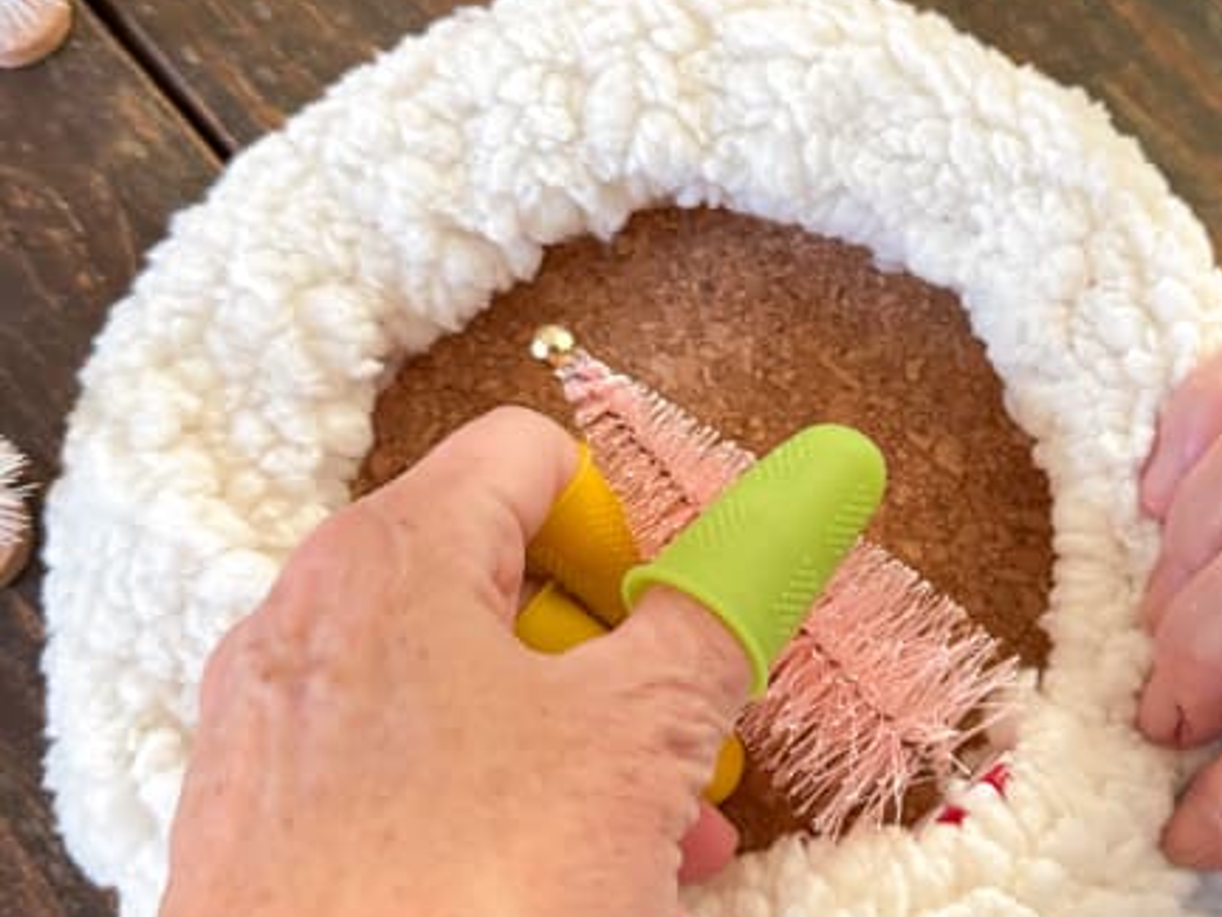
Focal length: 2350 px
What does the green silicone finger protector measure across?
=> ~0.024 metres
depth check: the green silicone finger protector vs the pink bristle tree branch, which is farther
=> the pink bristle tree branch
